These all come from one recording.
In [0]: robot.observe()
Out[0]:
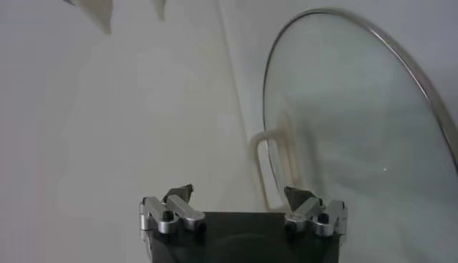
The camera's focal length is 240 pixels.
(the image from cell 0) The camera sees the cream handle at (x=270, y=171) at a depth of 0.418 m.
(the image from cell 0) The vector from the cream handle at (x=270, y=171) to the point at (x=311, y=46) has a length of 0.249 m.
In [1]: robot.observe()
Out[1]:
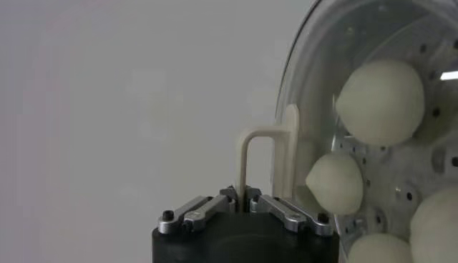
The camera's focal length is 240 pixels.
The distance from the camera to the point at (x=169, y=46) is 0.456 m.
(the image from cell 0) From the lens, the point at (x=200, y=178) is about 0.546 m away.
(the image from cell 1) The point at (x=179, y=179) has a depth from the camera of 0.502 m.
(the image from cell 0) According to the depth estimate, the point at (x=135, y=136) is 0.517 m from the camera.
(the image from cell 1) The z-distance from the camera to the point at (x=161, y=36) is 0.453 m.
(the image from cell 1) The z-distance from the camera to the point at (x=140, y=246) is 0.525 m.
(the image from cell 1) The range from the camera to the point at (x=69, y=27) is 0.456 m.
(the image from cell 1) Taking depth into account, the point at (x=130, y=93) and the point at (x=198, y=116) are 0.144 m apart.
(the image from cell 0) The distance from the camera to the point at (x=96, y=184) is 0.514 m.
